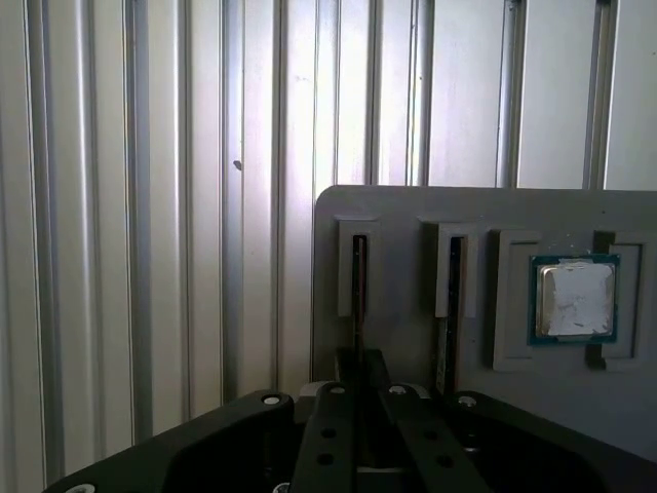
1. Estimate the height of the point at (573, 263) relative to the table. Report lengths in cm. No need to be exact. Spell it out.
Two centimetres
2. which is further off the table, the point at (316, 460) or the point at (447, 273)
The point at (316, 460)
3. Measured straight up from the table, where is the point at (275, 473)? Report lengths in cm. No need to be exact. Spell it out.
Seven centimetres
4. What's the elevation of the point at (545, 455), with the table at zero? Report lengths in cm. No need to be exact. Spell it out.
Nine centimetres
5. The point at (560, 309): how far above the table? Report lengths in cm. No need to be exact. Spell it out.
Two centimetres
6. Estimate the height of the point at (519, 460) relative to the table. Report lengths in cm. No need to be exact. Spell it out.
Nine centimetres
